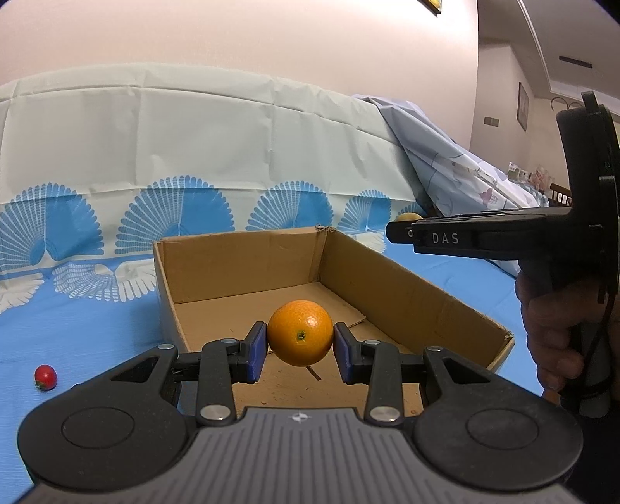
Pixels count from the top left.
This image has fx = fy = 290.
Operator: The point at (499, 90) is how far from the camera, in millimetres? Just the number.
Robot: 2087
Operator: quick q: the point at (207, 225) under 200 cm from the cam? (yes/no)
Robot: Yes
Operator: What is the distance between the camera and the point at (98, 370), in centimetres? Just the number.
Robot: 28.0
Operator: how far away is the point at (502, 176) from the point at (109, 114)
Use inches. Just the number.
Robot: 50.9
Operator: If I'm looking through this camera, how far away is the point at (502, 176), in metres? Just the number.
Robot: 0.923
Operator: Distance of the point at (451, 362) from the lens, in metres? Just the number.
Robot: 0.084
